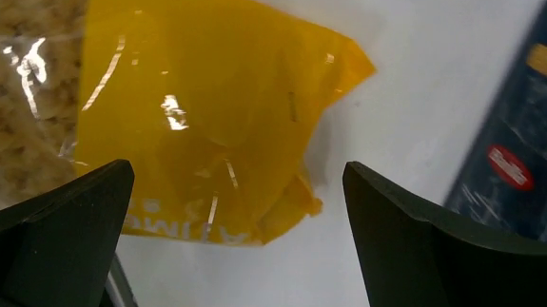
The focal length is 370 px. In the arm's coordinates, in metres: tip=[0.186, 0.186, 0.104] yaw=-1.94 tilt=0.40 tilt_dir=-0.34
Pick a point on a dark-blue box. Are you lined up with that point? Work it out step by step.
Dark-blue box: pixel (510, 151)
Going straight down, the gripper lands at: (240, 123)
Gap right in the picture ≈ 0.153 m
Gap up in the picture ≈ -0.029 m
Picture right, in the arm's axes = (cos(yaw), sin(yaw)) = (cos(-1.94), sin(-1.94)) = (-0.361, -0.933)
Picture up, in the arm's axes = (-sin(yaw), cos(yaw)) = (0.933, -0.361)
Move = gap right × picture right + gap up × picture up = 0.153 × (-0.361, -0.933) + (-0.029) × (0.933, -0.361) = (-0.082, -0.132) m
New position = tip + move = (0.186, 0.186) + (-0.082, -0.132) = (0.104, 0.054) m
Distance to move = √((-0.082)² + (-0.132)²) = 0.155 m
Lined up (within 0.02 m)? 0.155 ≥ 0.02, so no
